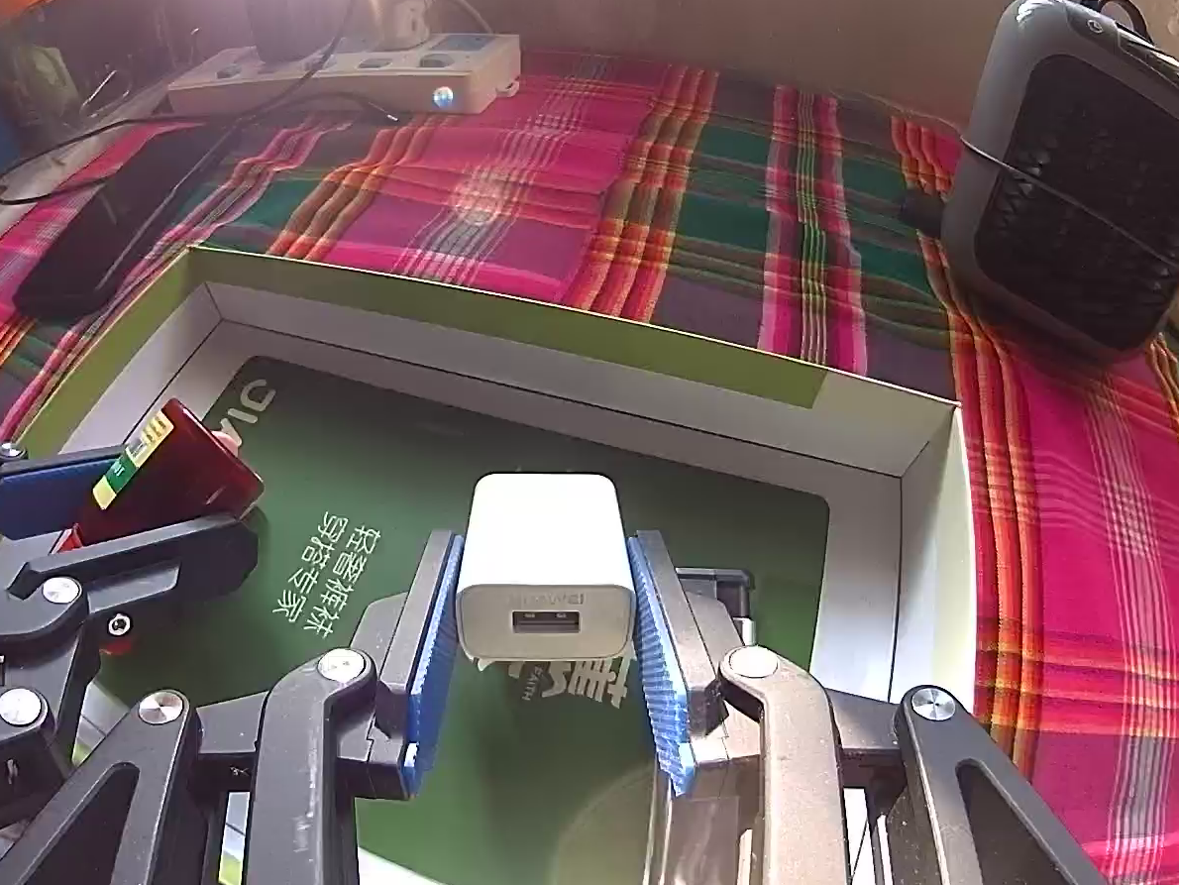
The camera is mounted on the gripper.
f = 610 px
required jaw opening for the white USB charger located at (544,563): 1.2 inches.
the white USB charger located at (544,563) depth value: 4.3 inches.
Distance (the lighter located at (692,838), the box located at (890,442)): 4.3 inches.
